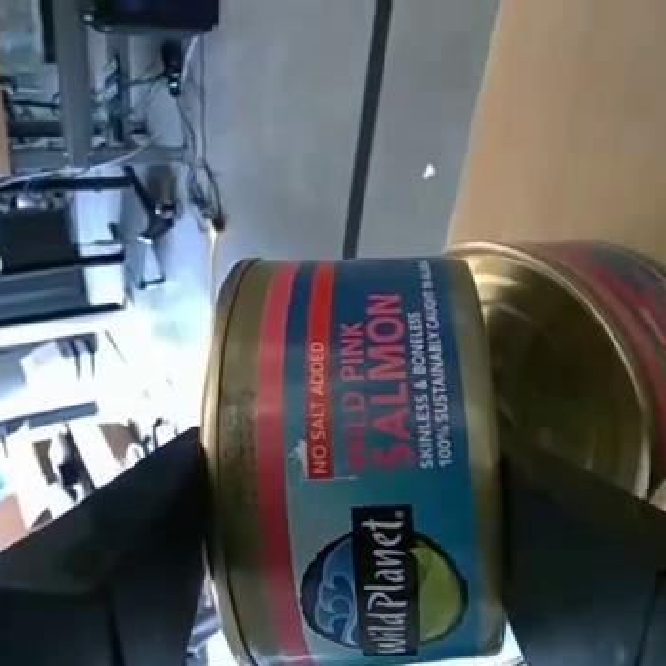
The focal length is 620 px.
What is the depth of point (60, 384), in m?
5.016
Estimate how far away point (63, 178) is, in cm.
325.4
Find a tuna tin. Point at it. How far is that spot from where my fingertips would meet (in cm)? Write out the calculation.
Where the fingertips would meet: at (349, 457), depth: about 11.0 cm
Tuna tin: at (353, 537), depth: about 8.9 cm
Forward = object depth - fingertip depth = 8.9 - 11.0 = -2.1 cm
Right of the fingertips: about -0.1 cm
Down from the fingertips: about 0.8 cm
Distance = sqrt(forward^2 + right^2 + down^2) = sqrt((-2.1)^2 + (-0.1)^2 + 0.8^2) = 2.2 cm
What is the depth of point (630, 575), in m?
0.064
